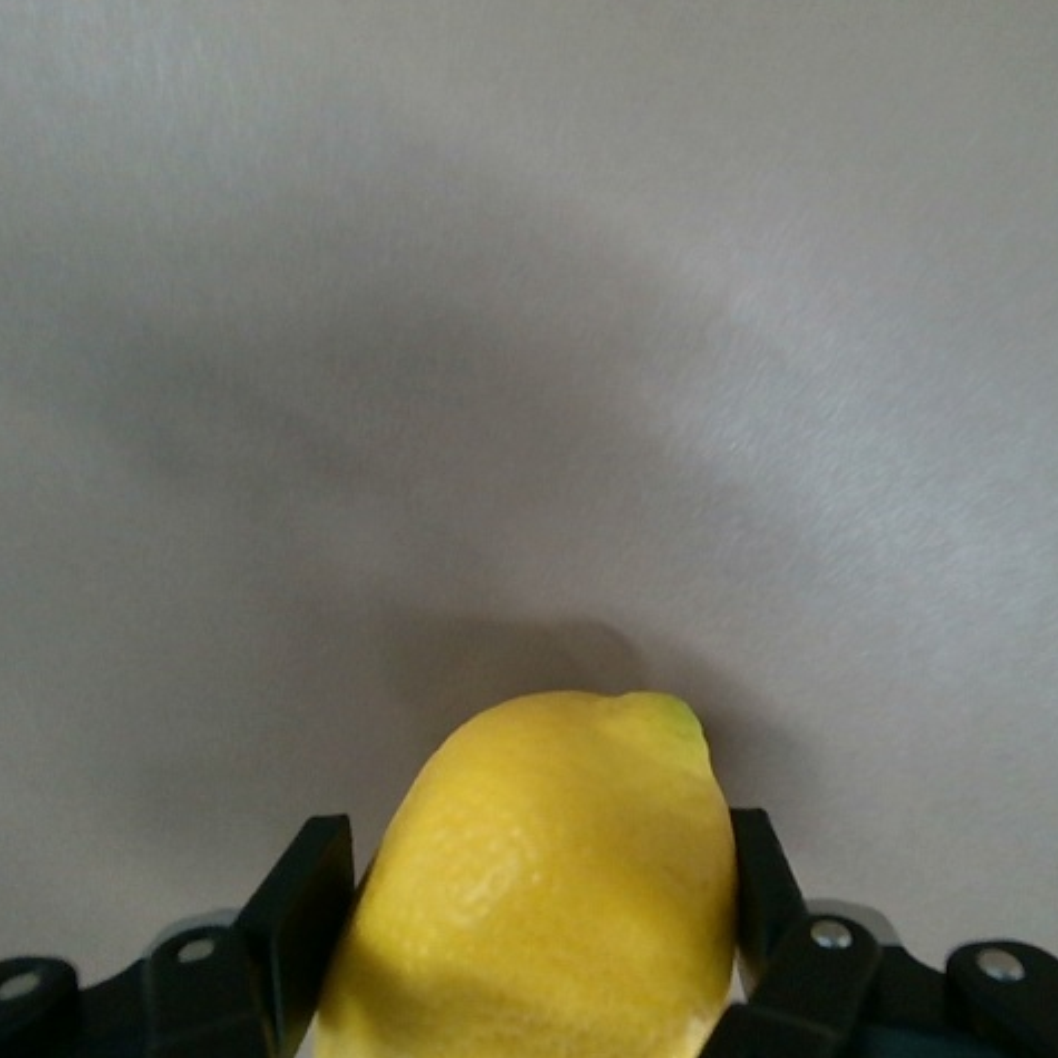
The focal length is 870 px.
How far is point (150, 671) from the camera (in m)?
0.172
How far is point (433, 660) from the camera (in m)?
0.171
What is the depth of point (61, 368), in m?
0.164
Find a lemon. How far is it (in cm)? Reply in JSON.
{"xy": [546, 916], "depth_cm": 11.3}
